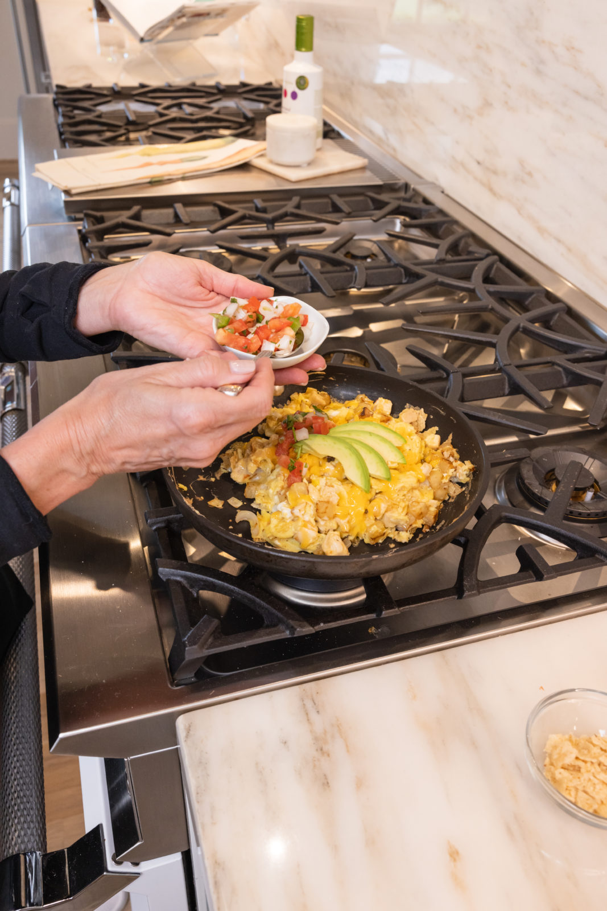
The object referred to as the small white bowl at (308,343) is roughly 10.8 centimeters long.
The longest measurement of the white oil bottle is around 21.7 centimeters.
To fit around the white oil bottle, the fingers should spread 6.4 centimeters.
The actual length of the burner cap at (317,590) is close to 8.9 centimeters.
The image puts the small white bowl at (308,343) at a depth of 94.7 centimeters.
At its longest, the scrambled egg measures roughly 22.7 centimeters.
